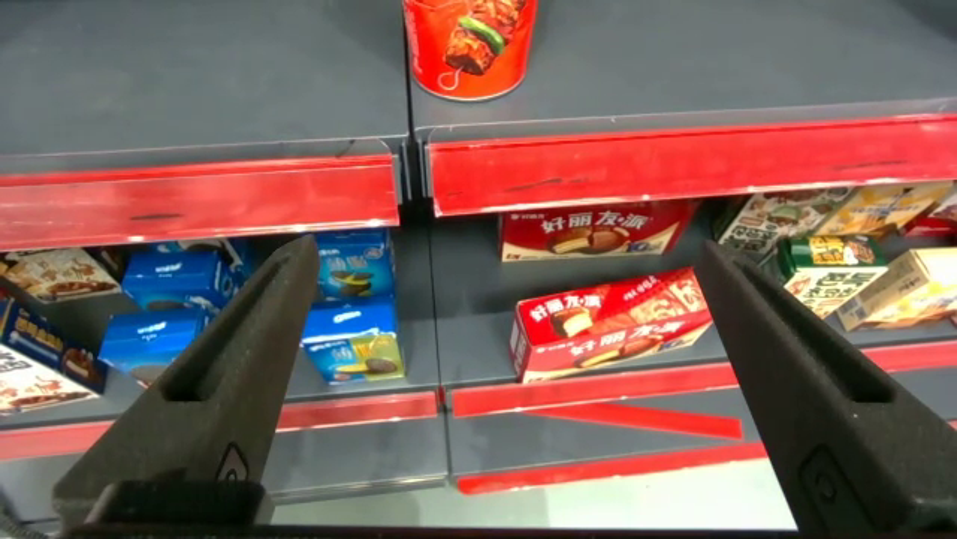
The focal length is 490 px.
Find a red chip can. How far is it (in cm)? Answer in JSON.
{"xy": [470, 35], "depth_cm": 23.4}
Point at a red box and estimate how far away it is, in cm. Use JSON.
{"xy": [586, 328], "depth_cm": 54.1}
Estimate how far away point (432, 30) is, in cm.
23.5
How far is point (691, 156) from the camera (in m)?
0.275
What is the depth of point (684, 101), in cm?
27.1
